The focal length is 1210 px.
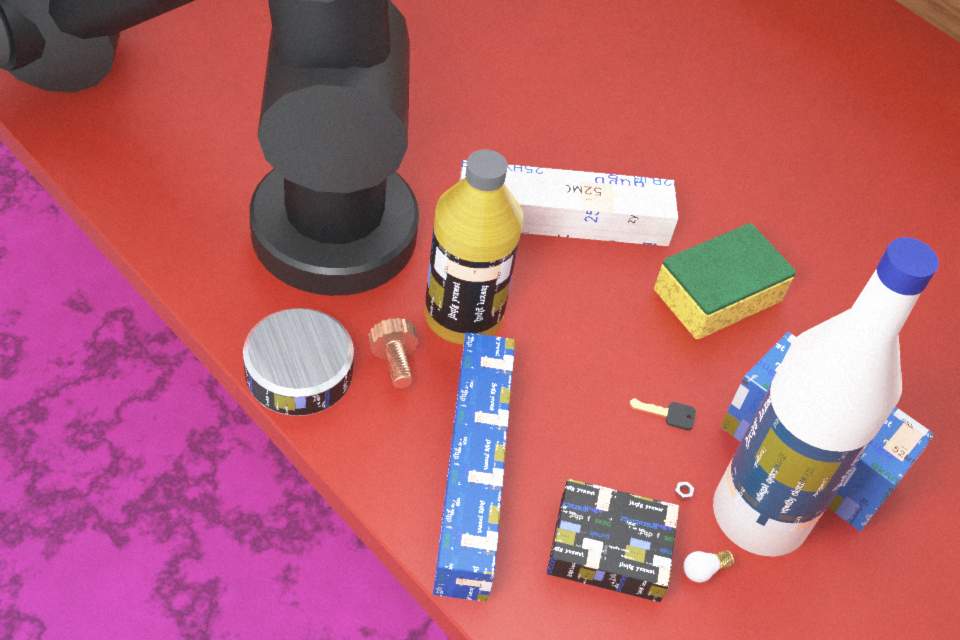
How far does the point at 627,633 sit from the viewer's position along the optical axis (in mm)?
859

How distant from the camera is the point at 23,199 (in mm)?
1982

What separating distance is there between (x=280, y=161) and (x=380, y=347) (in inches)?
6.63

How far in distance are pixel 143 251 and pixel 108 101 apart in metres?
0.190

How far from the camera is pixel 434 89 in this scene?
46.78 inches

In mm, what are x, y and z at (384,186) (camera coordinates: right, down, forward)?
(-79, -111, 1003)

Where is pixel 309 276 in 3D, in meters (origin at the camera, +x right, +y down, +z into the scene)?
(-0.140, -0.036, 0.995)

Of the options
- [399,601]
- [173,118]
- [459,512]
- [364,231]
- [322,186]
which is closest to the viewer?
[459,512]

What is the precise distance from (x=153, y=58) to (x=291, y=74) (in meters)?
0.367

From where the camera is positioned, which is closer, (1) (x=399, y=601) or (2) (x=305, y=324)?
(2) (x=305, y=324)

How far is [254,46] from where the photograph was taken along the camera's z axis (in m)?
1.199

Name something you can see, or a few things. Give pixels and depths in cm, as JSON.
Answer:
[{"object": "can", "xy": [298, 361], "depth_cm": 92.9}, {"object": "nut", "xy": [686, 488], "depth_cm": 93.5}]

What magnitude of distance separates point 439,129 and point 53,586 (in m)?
0.857

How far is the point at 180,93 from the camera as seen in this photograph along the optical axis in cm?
114.7

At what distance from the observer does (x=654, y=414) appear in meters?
0.977

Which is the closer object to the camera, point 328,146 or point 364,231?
point 328,146

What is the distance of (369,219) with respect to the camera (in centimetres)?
100.2

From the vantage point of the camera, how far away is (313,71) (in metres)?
0.857
